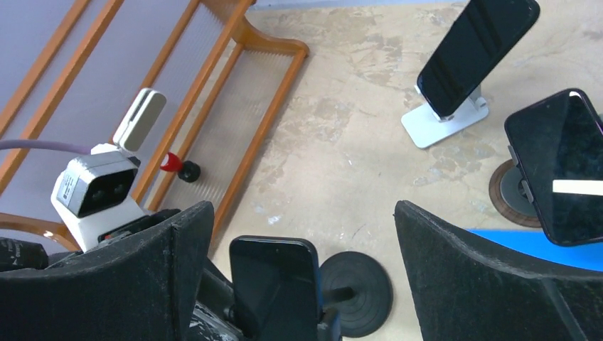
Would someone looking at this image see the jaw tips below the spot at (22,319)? No.
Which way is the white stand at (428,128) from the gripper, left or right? Right.
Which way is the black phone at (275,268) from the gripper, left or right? Left.
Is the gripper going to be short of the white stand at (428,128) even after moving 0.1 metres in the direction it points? Yes.
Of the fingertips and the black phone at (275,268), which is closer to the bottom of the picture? The black phone at (275,268).
